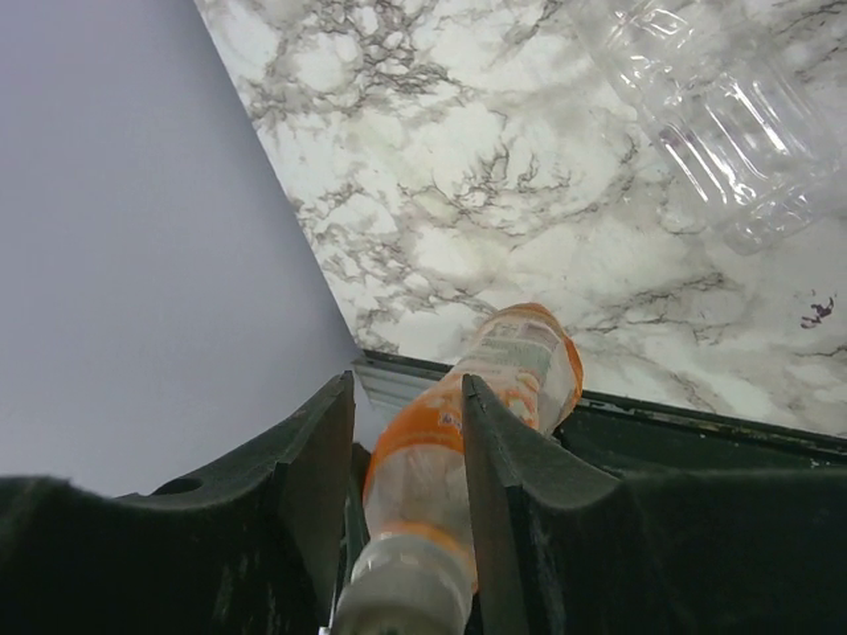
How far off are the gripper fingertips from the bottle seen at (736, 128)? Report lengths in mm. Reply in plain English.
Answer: Straight-line range from the fingertips to the bottle seen at (736, 128): 254 mm.
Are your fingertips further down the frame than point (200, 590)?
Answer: No.
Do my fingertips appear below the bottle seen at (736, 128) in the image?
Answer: Yes.
